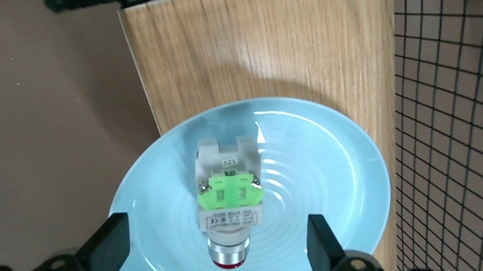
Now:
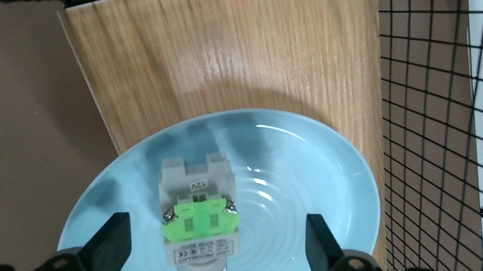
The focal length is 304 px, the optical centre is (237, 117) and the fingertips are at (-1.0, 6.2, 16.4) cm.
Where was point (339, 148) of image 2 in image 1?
[354, 136]
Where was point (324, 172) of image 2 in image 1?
[340, 158]
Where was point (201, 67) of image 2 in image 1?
[234, 60]
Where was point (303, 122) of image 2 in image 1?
[323, 111]
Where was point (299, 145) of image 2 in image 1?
[317, 132]
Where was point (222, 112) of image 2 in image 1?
[251, 100]
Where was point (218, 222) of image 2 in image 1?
[245, 194]
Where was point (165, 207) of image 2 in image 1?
[200, 180]
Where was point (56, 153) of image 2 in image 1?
[93, 138]
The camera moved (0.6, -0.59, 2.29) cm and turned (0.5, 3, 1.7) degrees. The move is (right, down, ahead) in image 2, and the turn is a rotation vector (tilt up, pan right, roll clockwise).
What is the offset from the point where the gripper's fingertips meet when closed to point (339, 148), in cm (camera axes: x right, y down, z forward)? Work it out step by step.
In image 1: (354, 136)
Lens distortion: small
With the camera's turn undone = (354, 136) rotated by (-0.5, -3, -1.7) degrees = (337, 135)
Parallax in y = 135 - 148 = -13 px
Pixels from centre = 135 - 117 = 18 px
Depth = (focal length · move down - pixels from centre · move ahead) / parallax = (304 · (-0.59) - 18 · 2.29) / (-13) = (-179.36 - 41.22) / (-13) = -220.58 / (-13) = 17.0 cm
Right of the camera = (x - centre x) · depth / focal length = (339 - 237) · 17.0 / 304 = 5.7 cm
Down from the camera = (y - centre y) · depth / focal length = (148 - 117) · 17.0 / 304 = 1.7 cm
From the fingertips = (right, down, depth) - fingertips = (5.7, 1.7, 17.0) - (-1.0, 6.2, 16.4) = (6.7, -4.5, 0.6) cm
Between the fingers? no
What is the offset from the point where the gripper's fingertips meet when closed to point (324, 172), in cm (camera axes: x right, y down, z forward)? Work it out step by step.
In image 1: (340, 158)
Lens distortion: small
With the camera's turn undone = (340, 158) rotated by (-0.5, -3, -1.7) degrees = (324, 157)
Parallax in y = 157 - 172 = -15 px
Pixels from centre = 157 - 117 = 40 px
Depth = (focal length · move down - pixels from centre · move ahead) / parallax = (304 · (-0.59) - 40 · 2.29) / (-15) = (-179.36 - 91.6) / (-15) = -270.96 / (-15) = 18.1 cm
Right of the camera = (x - centre x) · depth / focal length = (324 - 237) · 18.1 / 304 = 5.2 cm
Down from the camera = (y - centre y) · depth / focal length = (172 - 117) · 18.1 / 304 = 3.3 cm
From the fingertips = (right, down, depth) - fingertips = (5.2, 3.3, 18.1) - (-1.0, 6.2, 16.4) = (6.2, -2.9, 1.7) cm
Between the fingers? no
